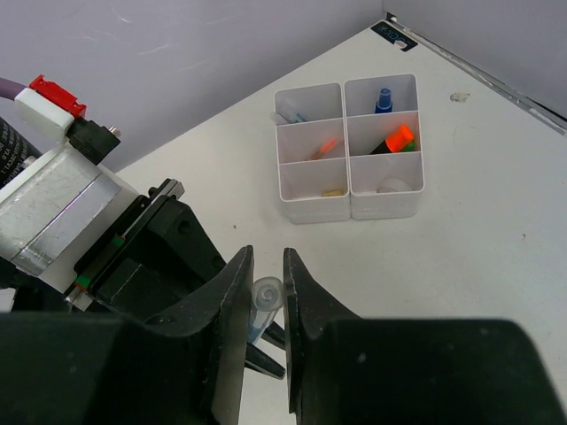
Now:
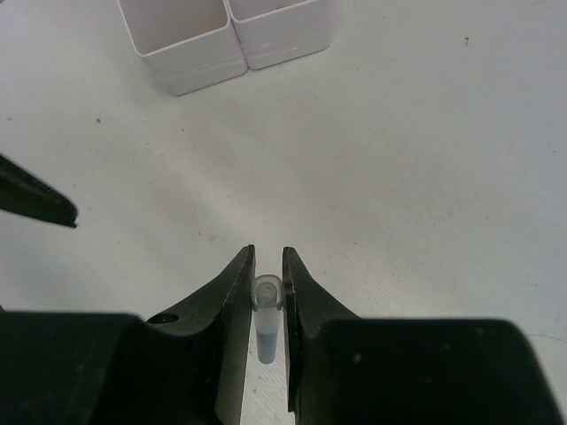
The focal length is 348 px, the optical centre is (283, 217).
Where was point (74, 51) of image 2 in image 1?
[230, 173]
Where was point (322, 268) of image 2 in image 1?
hidden
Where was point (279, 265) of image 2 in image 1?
hidden
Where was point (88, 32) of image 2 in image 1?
[242, 162]
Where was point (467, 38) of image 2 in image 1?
[524, 235]
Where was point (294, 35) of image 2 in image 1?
[390, 206]
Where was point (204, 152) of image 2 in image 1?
hidden
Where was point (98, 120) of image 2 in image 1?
[234, 227]
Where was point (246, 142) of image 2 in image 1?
[338, 272]
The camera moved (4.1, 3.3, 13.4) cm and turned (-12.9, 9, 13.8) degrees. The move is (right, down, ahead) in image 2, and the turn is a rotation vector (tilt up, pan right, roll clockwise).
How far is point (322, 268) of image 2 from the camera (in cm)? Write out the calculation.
Match in image 1: hidden, so can't triangulate
Estimated depth ≈ 32.1 cm
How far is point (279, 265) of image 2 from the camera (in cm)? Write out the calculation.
Match in image 1: hidden, so can't triangulate
Estimated depth ≈ 32.7 cm
